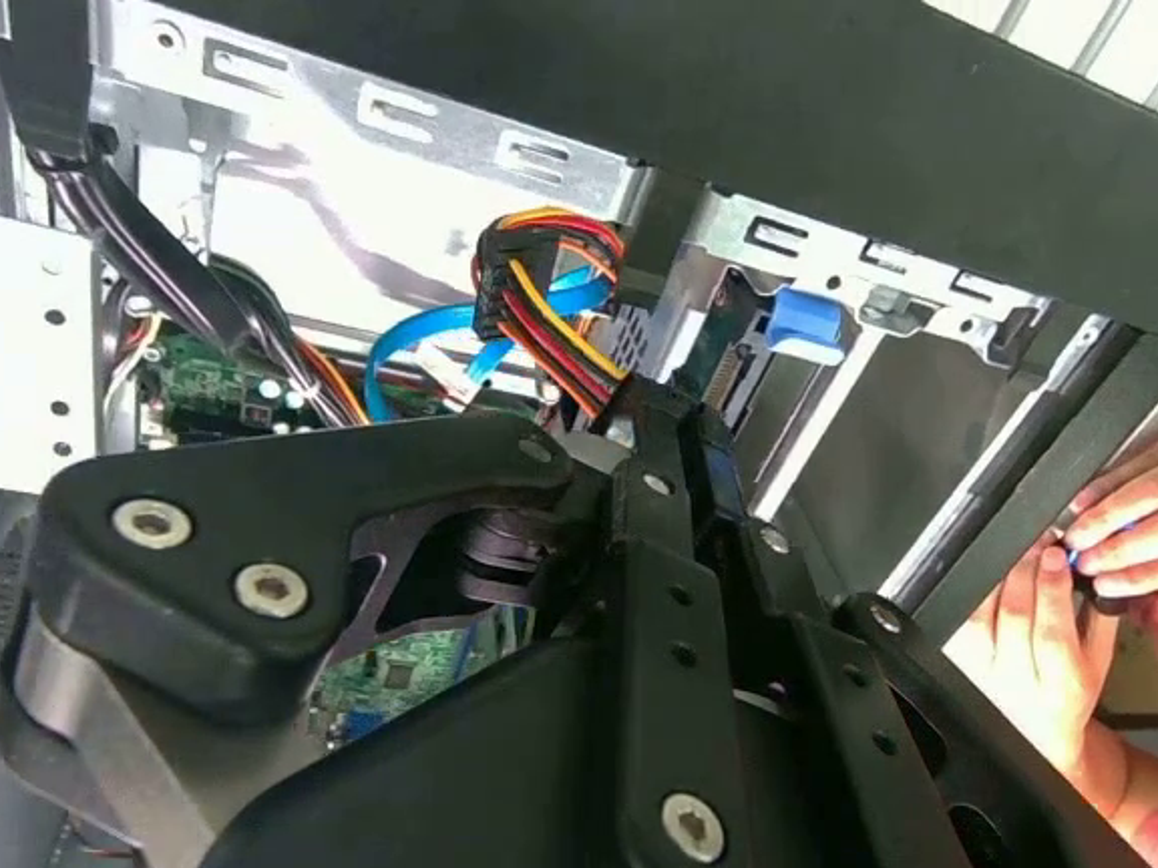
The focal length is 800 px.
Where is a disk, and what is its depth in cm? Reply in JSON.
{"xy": [801, 324], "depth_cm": 17.2}
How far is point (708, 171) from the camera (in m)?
0.134
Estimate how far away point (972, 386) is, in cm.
21.9
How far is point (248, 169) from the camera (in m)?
0.284
